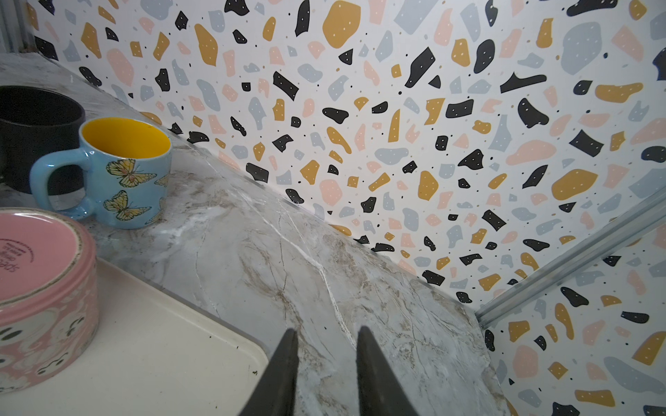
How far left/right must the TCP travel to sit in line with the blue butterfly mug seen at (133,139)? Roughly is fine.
Left by 26 cm
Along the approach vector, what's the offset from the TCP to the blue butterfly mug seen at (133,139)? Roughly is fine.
26 cm
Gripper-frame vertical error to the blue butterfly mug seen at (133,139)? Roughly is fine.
Up by 2 cm
